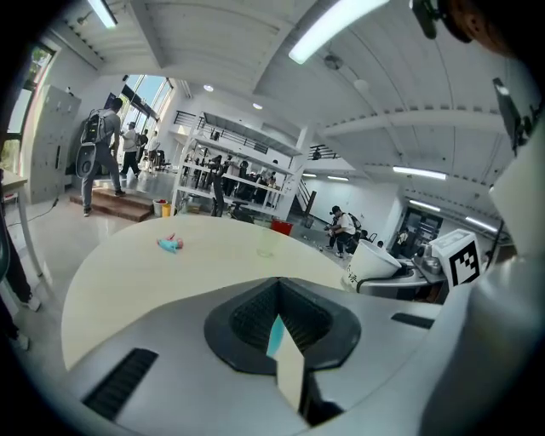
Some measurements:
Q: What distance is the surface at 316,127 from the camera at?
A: 2.60 meters.
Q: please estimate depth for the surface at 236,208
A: 1.89 meters.
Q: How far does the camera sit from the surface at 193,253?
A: 0.38 meters.
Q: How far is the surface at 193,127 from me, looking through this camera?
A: 1.43 meters.
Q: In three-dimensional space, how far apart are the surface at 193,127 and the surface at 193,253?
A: 1.95 meters.
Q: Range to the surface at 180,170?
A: 1.54 meters.
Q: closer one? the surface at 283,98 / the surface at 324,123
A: The surface at 283,98.
